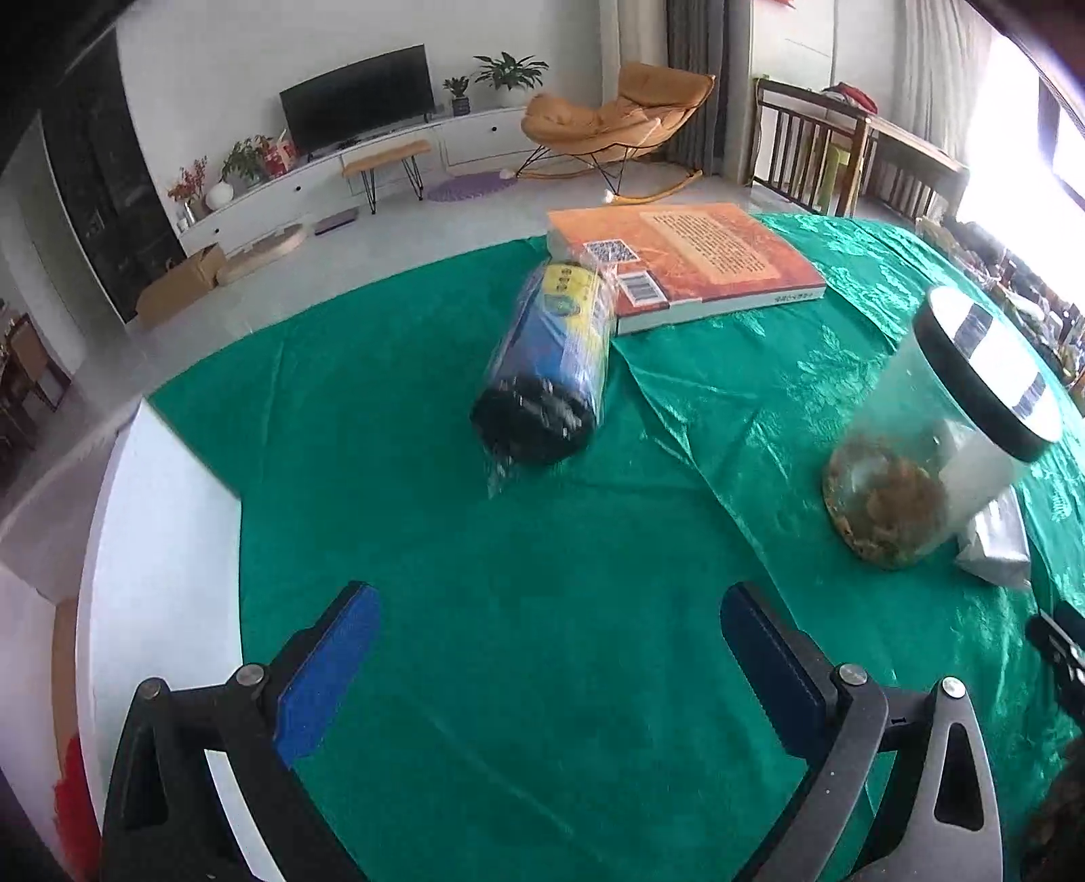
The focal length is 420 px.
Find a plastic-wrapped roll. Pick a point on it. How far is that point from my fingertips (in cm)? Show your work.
Where the fingertips would meet: at (547, 575), depth ≈ 13.1 cm
Plastic-wrapped roll: at (536, 408), depth ≈ 17.1 cm
Ahead = object depth - fingertip depth = 17.1 - 13.1 = 4.0 cm
Right of the fingertips ≈ -0.5 cm
Down from the fingertips ≈ -5.8 cm
Straight-line distance = √(ahead² + right² + down²) = √(4.0² + (-0.5)² + (-5.8)²) = 7.1 cm
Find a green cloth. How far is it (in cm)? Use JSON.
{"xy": [551, 712], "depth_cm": 14.4}
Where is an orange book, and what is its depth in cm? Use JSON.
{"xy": [687, 261], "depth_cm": 27.3}
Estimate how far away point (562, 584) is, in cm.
17.4
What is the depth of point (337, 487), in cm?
21.1
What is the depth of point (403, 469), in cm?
21.4
